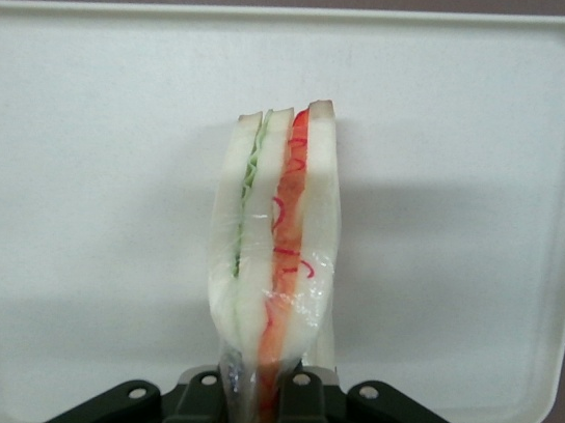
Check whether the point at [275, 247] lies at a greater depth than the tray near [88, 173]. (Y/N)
N

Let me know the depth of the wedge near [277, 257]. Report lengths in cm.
14 cm

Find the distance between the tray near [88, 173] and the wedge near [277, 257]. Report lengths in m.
0.15 m

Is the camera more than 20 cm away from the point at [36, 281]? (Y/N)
Y

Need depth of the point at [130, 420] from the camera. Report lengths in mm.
102 mm

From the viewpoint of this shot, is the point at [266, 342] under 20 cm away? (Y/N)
Y

